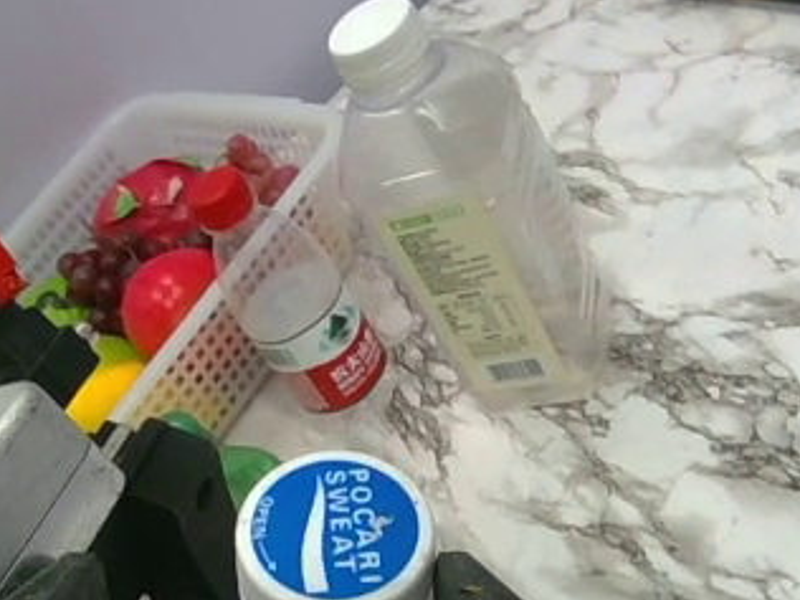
Input: If someone subtracted the length of the blue-and-white cap at (335, 530) from the length of the red-labelled bottle at (284, 289) and got a positive number, did they make an error?
A: no
B: yes
Output: A: no
Input: Which would be more likely to stick out past the edges of a small coaster if placed on it, the blue-and-white cap at (335, 530) or the red-labelled bottle at (284, 289)?
A: the blue-and-white cap
B: the red-labelled bottle
Output: B: the red-labelled bottle
Input: Rotating the picture 90 degrees counterclockwise, which would sit farther left, the red cap at (224, 193) or the blue-and-white cap at (335, 530)?
A: the blue-and-white cap
B: the red cap
Output: B: the red cap
